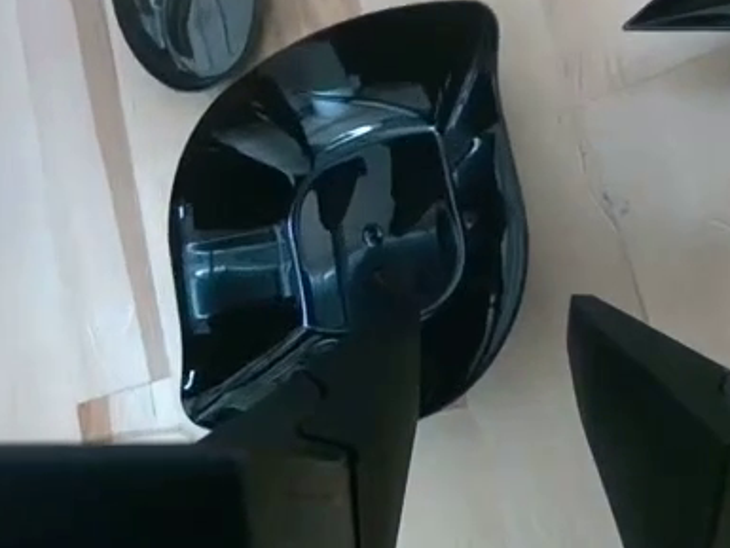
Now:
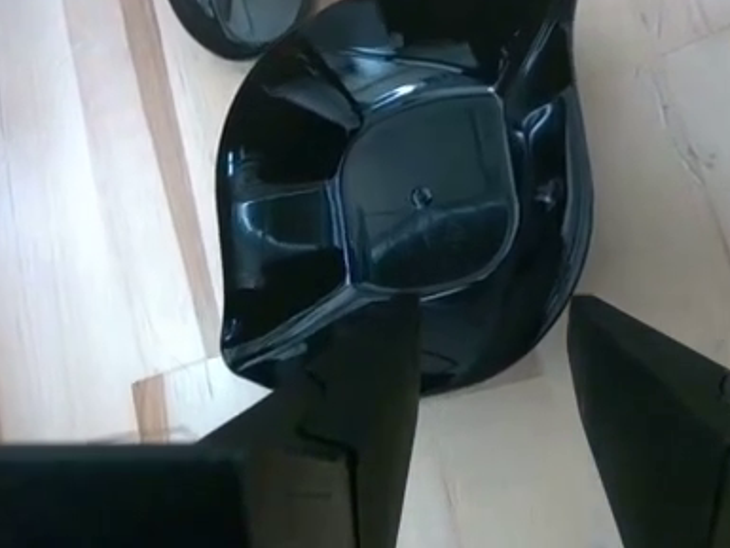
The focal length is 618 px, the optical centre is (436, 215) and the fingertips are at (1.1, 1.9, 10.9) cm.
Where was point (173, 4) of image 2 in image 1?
[125, 34]
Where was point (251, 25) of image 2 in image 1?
[202, 58]
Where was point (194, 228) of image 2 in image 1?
[142, 254]
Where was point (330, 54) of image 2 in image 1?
[292, 95]
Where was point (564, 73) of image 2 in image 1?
[490, 109]
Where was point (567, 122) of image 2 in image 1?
[496, 157]
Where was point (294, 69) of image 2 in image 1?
[245, 115]
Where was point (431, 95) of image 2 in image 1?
[381, 135]
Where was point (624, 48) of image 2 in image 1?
[548, 96]
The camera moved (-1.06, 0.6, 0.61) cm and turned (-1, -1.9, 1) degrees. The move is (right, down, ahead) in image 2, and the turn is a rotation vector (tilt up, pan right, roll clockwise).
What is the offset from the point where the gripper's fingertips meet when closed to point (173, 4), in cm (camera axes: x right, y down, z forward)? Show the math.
Match in image 1: (125, 34)
Lens distortion: small
Corrected for the turn = (125, 34) rotated by (1, 1.9, -1) degrees = (146, 30)
Shift in x = 146 − 173 = -27 px
Pixels from centre = 146 − 436 = -290 px
Depth = (focal length × move right − pixels from centre × move ahead) / shift = (618 × (-1.06) − (-290) × 0.61) / (-27) = (-655.08 − (-176.9)) / (-27) = -478.18 / (-27) = 17.7 cm
Right of the camera = (x − centre x) × depth / focal length = (173 − 436) × 17.7 / 618 = -7.5 cm
Down from the camera = (y − centre y) × depth / focal length = (4 − 215) × 17.7 / 618 = -6.0 cm
Offset = (right, down, depth) − fingertips = (-7.5, -6.0, 17.7) − (1.1, 1.9, 10.9) = (-8.6, -7.9, 6.8) cm
Between the fingers? no
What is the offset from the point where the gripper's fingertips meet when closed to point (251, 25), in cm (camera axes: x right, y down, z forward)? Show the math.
Match in image 1: (202, 58)
Lens distortion: small
Corrected for the turn = (202, 58) rotated by (1, 1.9, -1) degrees = (221, 52)
Shift in x = 221 − 251 = -30 px
Pixels from centre = 221 − 436 = -215 px
Depth = (focal length × move right − pixels from centre × move ahead) / shift = (618 × (-1.06) − (-215) × 0.61) / (-30) = (-655.08 − (-131.15)) / (-30) = -523.93 / (-30) = 17.5 cm
Right of the camera = (x − centre x) × depth / focal length = (251 − 436) × 17.5 / 618 = -5.2 cm
Down from the camera = (y − centre y) × depth / focal length = (25 − 215) × 17.5 / 618 = -5.4 cm
Offset = (right, down, depth) − fingertips = (-5.2, -5.4, 17.5) − (1.1, 1.9, 10.9) = (-6.3, -7.3, 6.6) cm
Between the fingers? no
